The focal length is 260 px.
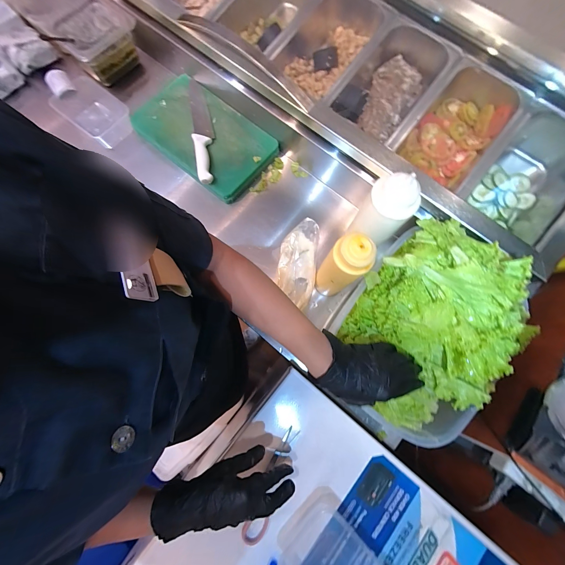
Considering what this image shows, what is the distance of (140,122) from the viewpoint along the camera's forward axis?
63.8cm

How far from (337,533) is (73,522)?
425 millimetres

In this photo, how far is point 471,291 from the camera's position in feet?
1.289

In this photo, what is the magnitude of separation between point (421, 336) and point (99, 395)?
1.311 ft

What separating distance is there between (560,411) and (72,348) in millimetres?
499

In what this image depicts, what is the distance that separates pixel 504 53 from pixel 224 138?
67.2 centimetres

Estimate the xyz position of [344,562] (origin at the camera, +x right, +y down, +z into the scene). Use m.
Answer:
(0.103, 0.468, 0.434)

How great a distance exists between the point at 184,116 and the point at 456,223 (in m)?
0.653

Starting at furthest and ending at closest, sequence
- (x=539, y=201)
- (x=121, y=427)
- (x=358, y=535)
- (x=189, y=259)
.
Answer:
(x=539, y=201) → (x=358, y=535) → (x=189, y=259) → (x=121, y=427)

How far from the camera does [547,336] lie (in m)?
0.534

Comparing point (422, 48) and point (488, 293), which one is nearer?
point (488, 293)

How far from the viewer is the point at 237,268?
34.3 cm

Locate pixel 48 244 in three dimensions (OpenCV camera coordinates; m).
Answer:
(-0.153, -0.025, 0.169)

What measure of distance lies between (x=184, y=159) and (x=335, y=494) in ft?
2.505

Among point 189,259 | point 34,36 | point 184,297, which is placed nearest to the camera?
point 184,297

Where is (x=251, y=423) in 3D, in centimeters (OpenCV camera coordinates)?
(-5.7, 26.2, 48.1)

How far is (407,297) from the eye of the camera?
39.9cm

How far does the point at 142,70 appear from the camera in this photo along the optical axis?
28.23 inches

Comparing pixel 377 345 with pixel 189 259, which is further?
pixel 377 345

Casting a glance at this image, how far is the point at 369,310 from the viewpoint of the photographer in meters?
0.437

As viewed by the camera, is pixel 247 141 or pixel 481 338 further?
pixel 247 141

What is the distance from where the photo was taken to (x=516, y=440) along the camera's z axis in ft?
1.382

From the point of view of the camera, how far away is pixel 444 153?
0.573 meters
